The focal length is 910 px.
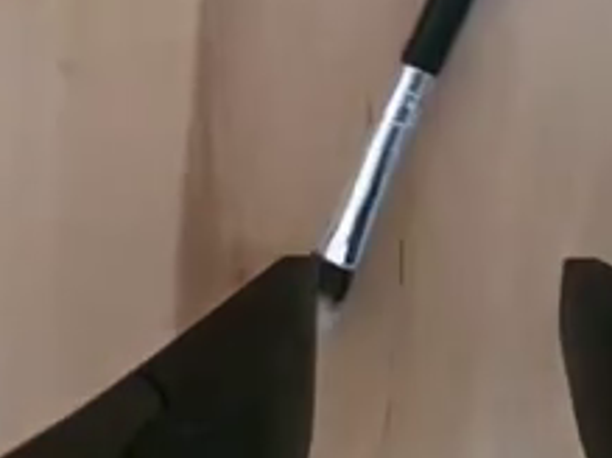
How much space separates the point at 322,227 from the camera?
0.464 ft

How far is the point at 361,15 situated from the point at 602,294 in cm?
6.4

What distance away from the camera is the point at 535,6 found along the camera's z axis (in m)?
0.134

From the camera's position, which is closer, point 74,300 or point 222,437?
point 222,437

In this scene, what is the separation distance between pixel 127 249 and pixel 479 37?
0.210ft

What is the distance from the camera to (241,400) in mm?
72

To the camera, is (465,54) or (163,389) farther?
(465,54)

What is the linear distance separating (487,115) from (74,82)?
0.065 meters

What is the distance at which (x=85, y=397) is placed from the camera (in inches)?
5.82

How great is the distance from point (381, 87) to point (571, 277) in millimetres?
49

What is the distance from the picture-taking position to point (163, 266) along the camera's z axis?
14.4cm

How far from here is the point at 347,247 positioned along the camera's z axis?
14.0 cm

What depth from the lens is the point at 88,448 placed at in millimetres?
65

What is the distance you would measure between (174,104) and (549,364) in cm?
7.1

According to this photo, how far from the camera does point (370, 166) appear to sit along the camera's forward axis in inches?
5.43

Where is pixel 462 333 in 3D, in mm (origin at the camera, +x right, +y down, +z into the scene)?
(24, 16, 141)

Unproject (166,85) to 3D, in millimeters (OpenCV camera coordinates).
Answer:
(-22, -23, 141)

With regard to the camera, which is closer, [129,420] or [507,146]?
[129,420]

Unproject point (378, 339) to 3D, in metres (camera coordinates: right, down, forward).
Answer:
(0.011, 0.017, 0.142)

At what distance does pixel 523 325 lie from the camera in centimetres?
14.0

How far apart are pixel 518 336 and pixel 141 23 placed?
3.00 inches
